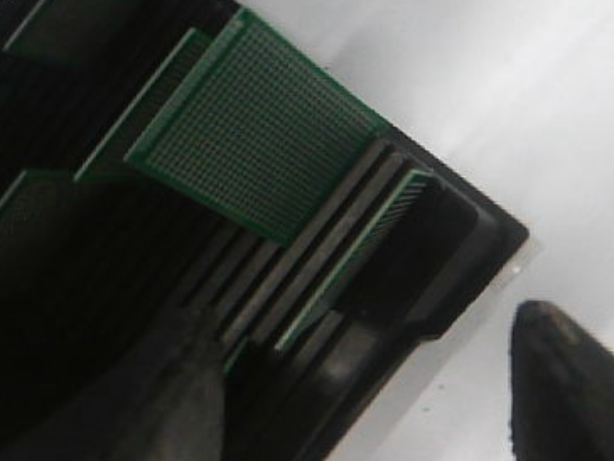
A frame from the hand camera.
Question: please estimate depth for the point at <7, 230>
Reply in plain English.
Answer: Approximately 29.2 cm.

Question: Need depth of the point at <122, 22> from the camera. Reply in plain English.
Answer: Estimated at 35.4 cm.

Question: How far away from the viewer does the point at <14, 431> sit? Reply in plain English.
Answer: Close to 28.0 cm.

Question: Is the point at <115, 152> more than 66 cm from where the picture was taken?
Answer: No

